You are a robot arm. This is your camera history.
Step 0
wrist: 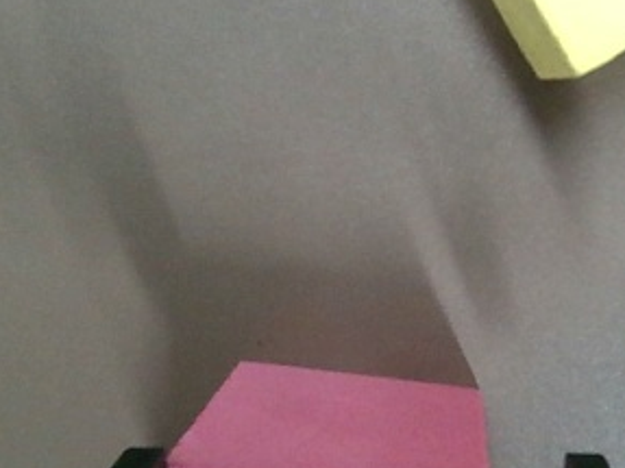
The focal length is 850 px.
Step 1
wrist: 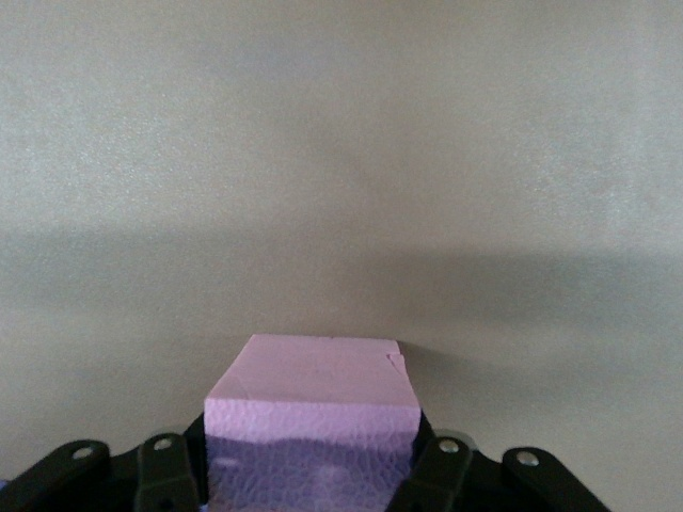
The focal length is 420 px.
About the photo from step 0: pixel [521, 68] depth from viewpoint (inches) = 7.4
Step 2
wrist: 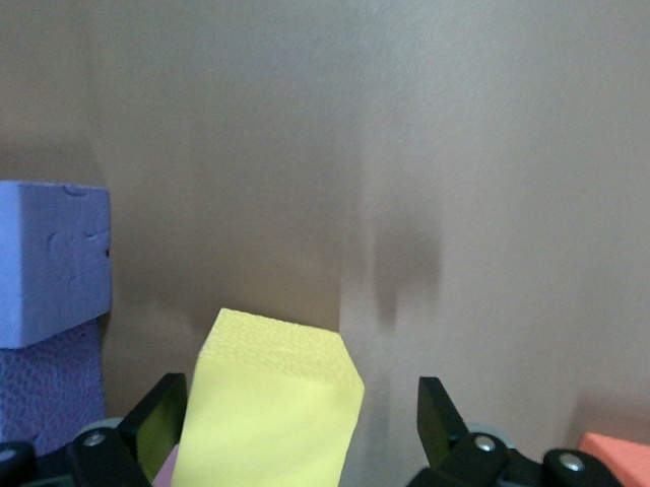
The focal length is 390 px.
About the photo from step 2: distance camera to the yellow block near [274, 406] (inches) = 5.0
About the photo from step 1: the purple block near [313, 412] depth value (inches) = 4.5
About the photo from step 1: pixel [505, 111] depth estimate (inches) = 6.4
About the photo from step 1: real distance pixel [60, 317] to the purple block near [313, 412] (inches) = 4.9
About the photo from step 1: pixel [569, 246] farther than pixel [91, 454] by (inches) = 2.5
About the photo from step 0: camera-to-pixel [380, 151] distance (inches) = 7.8
